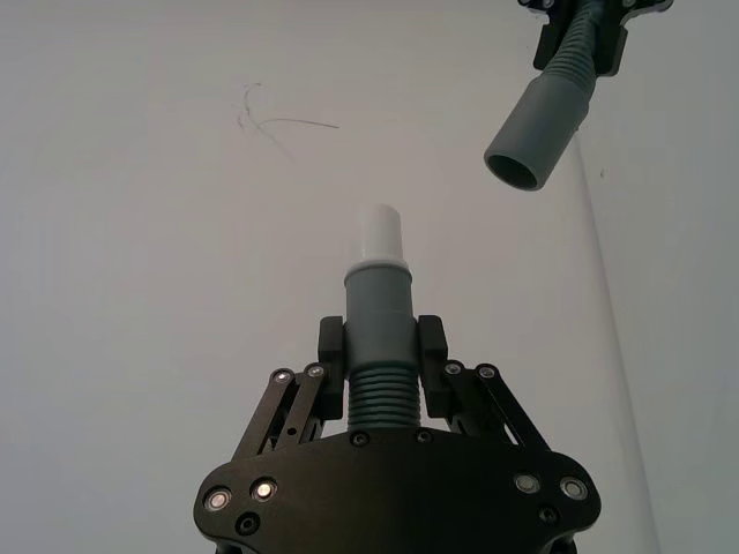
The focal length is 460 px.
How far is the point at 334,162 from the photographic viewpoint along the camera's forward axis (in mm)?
540

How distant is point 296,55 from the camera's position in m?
0.60

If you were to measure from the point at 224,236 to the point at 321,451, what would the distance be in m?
0.42

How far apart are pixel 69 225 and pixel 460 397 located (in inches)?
20.04

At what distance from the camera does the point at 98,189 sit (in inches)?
20.10

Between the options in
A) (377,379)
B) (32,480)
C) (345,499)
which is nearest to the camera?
(345,499)

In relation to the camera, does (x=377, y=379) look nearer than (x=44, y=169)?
Yes

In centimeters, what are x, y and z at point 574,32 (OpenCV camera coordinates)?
(7.8, -9.3, 17.0)

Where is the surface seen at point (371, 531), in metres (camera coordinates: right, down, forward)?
(0.001, 0.052, 0.092)

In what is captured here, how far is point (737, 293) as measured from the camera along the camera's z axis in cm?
27.3

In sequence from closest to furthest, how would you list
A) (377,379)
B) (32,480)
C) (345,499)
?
(345,499)
(377,379)
(32,480)

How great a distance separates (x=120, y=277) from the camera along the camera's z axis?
0.47m

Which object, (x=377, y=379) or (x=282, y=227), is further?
(x=282, y=227)

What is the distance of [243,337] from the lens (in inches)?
18.05

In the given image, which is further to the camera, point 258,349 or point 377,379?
point 258,349

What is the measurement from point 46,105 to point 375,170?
1.346 ft

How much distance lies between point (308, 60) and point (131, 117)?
236 millimetres

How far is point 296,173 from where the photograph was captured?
53.2cm

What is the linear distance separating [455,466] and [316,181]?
45.8 cm

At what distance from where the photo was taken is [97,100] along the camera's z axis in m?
0.56

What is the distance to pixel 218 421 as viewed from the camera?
0.42 metres

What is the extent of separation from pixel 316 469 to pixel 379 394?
0.148ft

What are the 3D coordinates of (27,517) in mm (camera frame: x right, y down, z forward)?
(-288, 202, 381)
